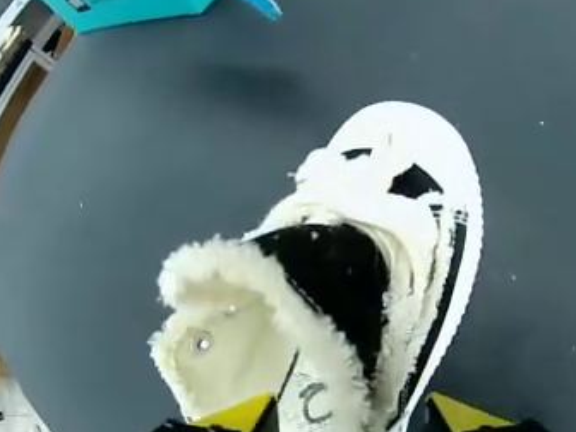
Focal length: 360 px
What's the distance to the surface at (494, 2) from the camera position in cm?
Maybe 23.9 cm.
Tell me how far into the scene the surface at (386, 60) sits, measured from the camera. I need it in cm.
About 24.9 cm from the camera.
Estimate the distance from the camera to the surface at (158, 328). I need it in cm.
24.4 cm or so.
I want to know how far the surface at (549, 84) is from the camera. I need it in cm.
Approximately 19.8 cm.
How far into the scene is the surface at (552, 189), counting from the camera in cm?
Roughly 17.6 cm.
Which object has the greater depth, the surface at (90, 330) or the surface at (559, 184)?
The more distant is the surface at (90, 330).
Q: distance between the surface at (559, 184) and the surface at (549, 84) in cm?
It comes to 8.3 cm.
